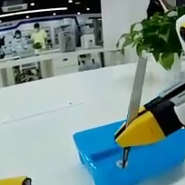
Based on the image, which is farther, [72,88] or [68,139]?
[72,88]

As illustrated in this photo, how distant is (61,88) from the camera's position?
33.94 inches

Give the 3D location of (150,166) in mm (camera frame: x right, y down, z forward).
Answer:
(81, 107, 251)

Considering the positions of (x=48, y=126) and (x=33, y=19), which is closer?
(x=48, y=126)

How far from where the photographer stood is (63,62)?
9.277 feet

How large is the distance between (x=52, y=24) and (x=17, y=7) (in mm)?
1205

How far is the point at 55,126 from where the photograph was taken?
488mm

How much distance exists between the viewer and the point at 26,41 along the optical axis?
5.118 m

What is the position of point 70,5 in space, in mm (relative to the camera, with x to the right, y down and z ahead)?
(-731, -2531, 5226)

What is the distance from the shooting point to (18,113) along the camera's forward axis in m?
0.604

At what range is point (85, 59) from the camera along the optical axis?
424.1cm

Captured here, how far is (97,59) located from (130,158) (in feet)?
13.518

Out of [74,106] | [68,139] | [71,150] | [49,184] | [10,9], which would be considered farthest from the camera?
[10,9]

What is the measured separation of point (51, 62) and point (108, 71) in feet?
6.128

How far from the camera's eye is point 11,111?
63.6 cm

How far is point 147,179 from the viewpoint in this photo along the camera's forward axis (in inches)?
10.11

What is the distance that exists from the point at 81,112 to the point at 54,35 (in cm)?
520.8
